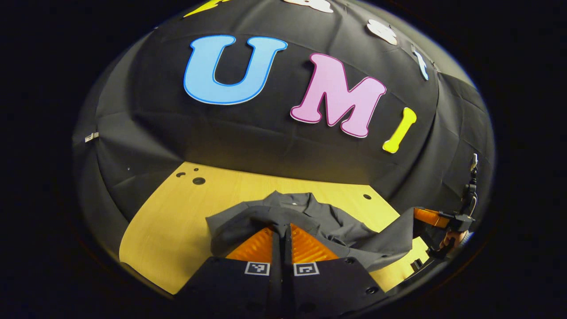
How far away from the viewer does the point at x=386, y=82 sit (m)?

Approximately 0.390 meters

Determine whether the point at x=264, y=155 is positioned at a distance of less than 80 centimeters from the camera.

Yes

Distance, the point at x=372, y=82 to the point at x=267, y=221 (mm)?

Approximately 629 millimeters

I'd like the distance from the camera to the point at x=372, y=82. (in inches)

Approximately 15.5 inches

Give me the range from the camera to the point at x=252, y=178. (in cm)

Approximately 61.5 centimeters

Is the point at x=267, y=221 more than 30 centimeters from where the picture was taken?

No

